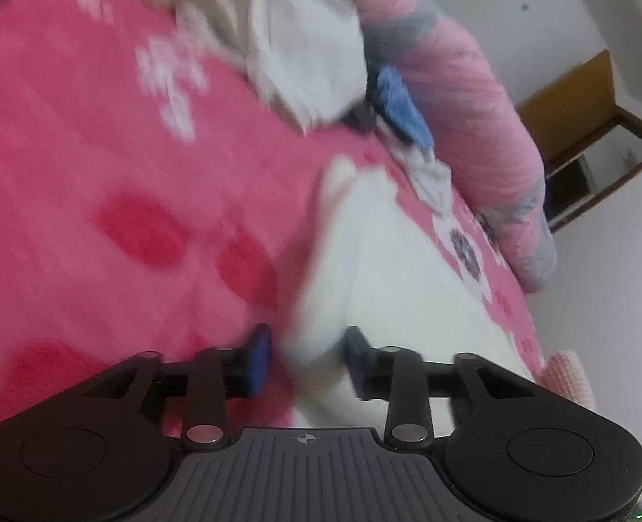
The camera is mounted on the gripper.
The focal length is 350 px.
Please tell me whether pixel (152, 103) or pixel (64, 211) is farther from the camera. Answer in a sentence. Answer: Of the pair pixel (152, 103) and pixel (64, 211), the one farther out is pixel (152, 103).
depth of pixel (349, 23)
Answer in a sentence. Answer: Measured from the camera, pixel (349, 23) is 41.6 centimetres away.
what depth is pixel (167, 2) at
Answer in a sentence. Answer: The camera sees pixel (167, 2) at a depth of 27.5 centimetres.
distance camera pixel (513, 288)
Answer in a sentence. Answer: From the lens, pixel (513, 288) is about 96.1 centimetres away.
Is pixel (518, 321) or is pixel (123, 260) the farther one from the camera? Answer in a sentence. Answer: Of pixel (518, 321) and pixel (123, 260), the one with the larger depth is pixel (518, 321).
